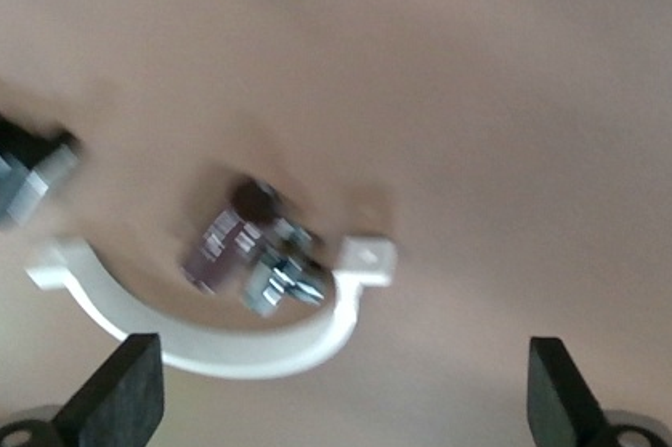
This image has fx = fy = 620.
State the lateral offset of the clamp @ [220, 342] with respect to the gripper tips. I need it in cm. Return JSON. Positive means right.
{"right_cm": -9.0}
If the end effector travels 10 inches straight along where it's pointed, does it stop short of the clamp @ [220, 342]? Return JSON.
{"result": false}
